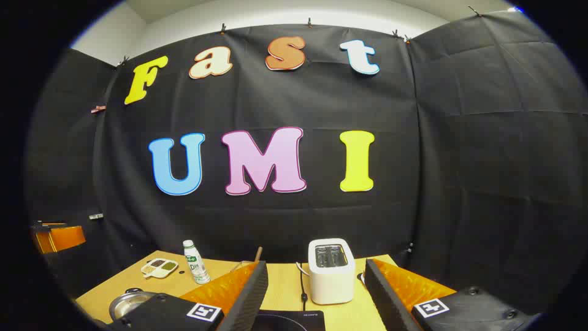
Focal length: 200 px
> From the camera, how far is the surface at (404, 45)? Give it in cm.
It's about 90.8 centimeters away.
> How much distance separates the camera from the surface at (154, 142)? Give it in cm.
About 83.3 centimeters.
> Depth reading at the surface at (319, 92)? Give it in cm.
Approximately 88.0 centimeters.
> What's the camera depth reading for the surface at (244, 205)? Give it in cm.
It's roughly 86.7 centimeters from the lens.
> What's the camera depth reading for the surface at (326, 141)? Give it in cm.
The camera is 86.9 centimeters from the surface at (326, 141).
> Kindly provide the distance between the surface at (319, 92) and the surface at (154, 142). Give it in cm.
I'd say 88.7 centimeters.
